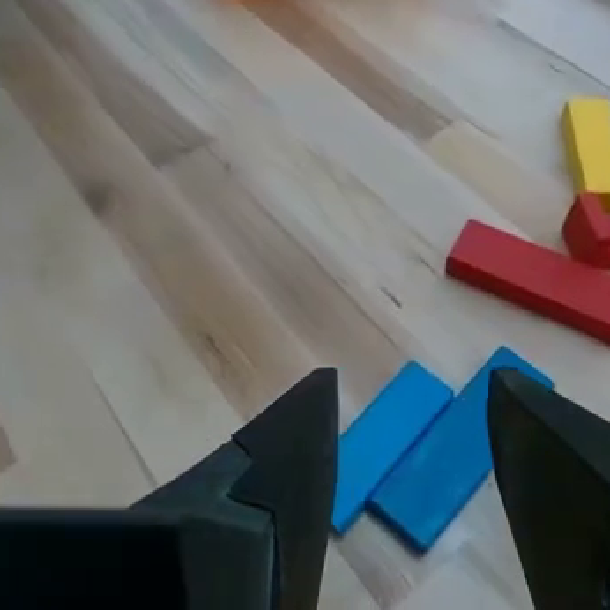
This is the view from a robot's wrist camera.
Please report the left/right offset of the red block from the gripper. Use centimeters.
right 7.8
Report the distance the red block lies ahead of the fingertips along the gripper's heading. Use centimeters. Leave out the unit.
16.5
